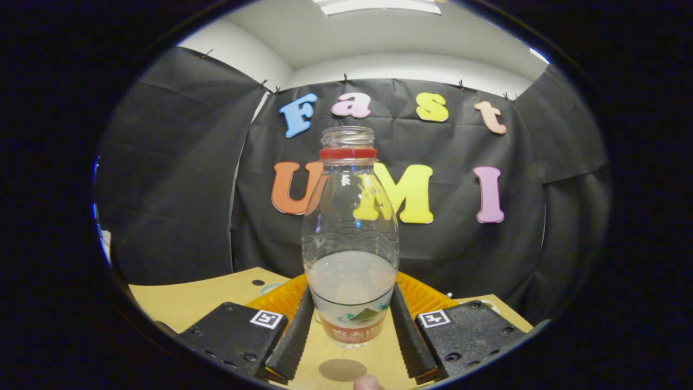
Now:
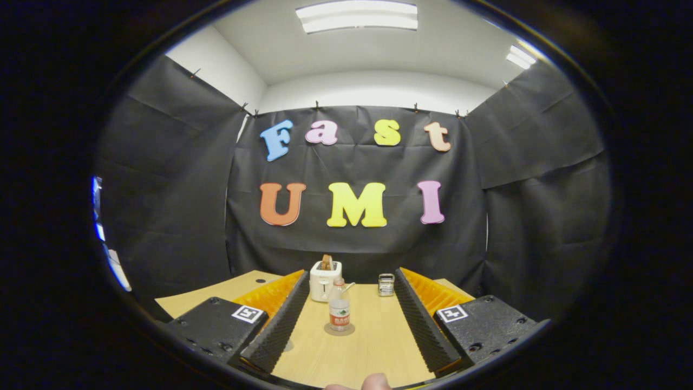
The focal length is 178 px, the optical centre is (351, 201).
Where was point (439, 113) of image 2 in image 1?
[488, 93]
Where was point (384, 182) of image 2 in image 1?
[431, 165]
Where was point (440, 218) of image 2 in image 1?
[500, 216]
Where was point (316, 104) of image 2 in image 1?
[344, 77]
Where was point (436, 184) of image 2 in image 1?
[496, 172]
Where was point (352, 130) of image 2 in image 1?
[388, 103]
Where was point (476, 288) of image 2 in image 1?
[514, 304]
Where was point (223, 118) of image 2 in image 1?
[238, 94]
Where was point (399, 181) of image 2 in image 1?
[449, 165]
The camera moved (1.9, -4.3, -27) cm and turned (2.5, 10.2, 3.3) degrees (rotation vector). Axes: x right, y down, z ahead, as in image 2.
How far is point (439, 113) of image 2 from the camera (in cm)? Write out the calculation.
In image 1: (488, 93)
Lens distortion: too large to triangulate
Estimated depth ~ 116.4 cm
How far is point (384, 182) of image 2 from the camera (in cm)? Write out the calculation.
In image 1: (431, 165)
Lens distortion: too large to triangulate
Estimated depth ~ 107.4 cm
